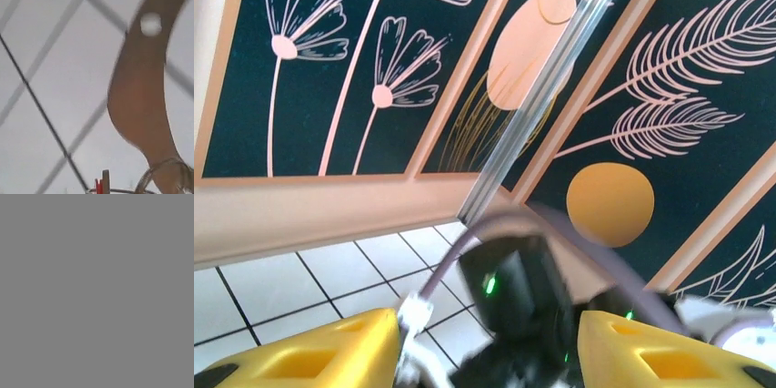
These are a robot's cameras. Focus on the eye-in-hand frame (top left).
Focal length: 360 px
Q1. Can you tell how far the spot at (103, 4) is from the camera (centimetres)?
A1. Close to 29.0cm.

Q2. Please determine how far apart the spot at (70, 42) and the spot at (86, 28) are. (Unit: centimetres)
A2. About 2.0cm apart.

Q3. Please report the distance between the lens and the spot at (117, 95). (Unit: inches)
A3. 10.0in.

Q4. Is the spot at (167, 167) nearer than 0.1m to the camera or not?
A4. No

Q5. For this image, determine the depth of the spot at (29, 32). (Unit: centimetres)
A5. 36.0cm.

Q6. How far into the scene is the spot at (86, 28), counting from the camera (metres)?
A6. The spot at (86, 28) sits about 0.297m away.

